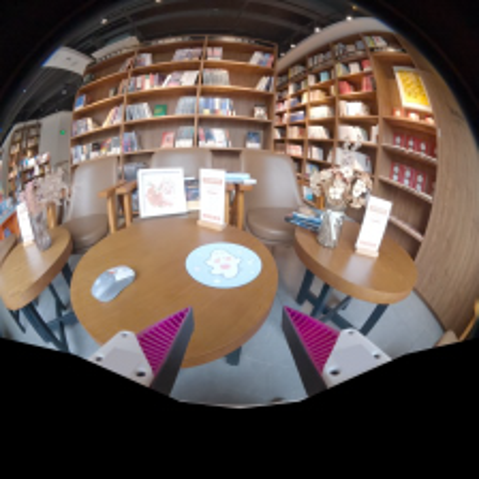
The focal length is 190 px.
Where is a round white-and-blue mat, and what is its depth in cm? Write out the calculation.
Position in the image: (223, 264)
Endpoints: (187, 265), (261, 265)
Apparent span = 261 - 187 = 74 px
Actual span ~ 19.6 cm
Depth = focal length * actual span / apparent span = 190 * 19.6 / 74 = 50.3 cm
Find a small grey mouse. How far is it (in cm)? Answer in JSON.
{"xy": [112, 276], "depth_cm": 34.2}
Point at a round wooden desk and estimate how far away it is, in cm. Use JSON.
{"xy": [172, 289], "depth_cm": 38.5}
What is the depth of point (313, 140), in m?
2.62
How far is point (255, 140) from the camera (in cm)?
203.7
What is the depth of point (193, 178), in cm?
114.6
